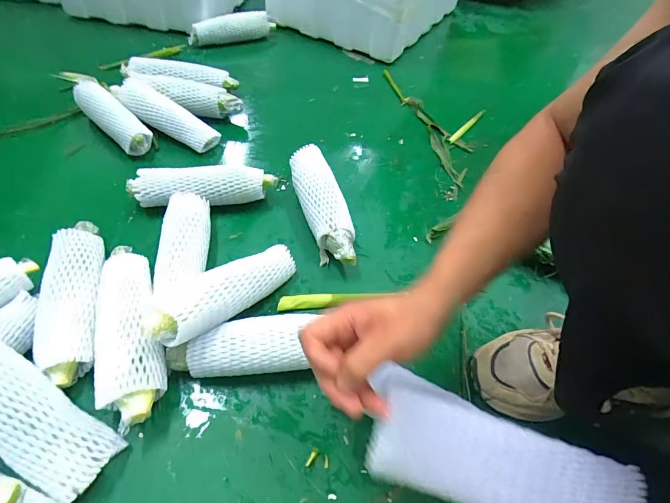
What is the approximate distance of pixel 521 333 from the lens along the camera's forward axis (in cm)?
48.7

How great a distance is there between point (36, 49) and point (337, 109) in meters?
0.766

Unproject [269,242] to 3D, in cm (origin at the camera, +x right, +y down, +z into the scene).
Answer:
(-11.1, -1.5, 61.3)

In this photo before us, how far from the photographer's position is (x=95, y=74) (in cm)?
89.6

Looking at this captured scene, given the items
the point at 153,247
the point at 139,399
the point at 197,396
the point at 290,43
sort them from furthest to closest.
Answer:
the point at 290,43
the point at 153,247
the point at 197,396
the point at 139,399

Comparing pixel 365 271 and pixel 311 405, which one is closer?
pixel 311 405

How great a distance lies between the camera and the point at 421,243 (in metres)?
0.634

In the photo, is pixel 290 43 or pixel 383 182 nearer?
pixel 383 182

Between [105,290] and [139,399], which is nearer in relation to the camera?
[139,399]

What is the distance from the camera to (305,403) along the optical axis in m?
0.460

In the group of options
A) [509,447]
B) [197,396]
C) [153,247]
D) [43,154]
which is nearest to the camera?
[509,447]

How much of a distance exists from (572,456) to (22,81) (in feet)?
4.100

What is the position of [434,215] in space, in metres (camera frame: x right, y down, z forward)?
(0.191, -0.070, 0.691)

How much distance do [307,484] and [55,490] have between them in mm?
251

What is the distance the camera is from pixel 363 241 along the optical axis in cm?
63.1

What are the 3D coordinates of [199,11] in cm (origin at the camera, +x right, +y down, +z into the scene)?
(-41.4, -73.3, 110.0)

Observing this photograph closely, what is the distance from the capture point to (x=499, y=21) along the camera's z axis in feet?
4.710

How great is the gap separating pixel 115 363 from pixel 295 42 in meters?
1.022

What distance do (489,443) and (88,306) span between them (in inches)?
19.10

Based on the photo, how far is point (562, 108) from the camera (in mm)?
341

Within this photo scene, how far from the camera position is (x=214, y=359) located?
1.410 ft

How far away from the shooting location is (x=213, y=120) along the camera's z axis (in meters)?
0.817

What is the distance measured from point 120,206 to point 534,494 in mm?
701
